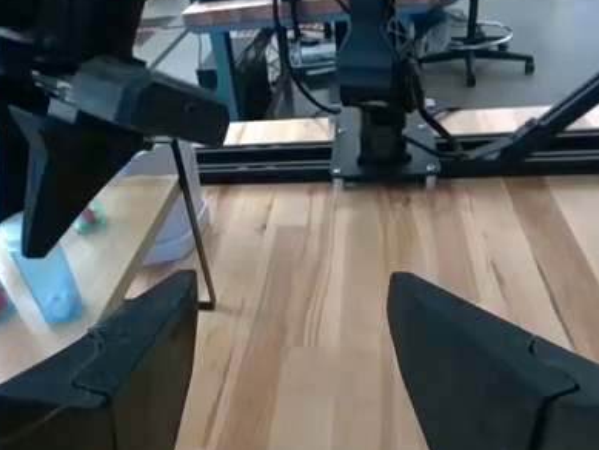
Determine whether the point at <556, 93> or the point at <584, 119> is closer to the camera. point at <584, 119>
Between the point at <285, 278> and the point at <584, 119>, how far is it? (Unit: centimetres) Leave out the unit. 46.0
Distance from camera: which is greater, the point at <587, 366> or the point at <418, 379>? point at <418, 379>
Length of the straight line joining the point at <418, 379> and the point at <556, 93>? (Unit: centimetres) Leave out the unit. 281.9
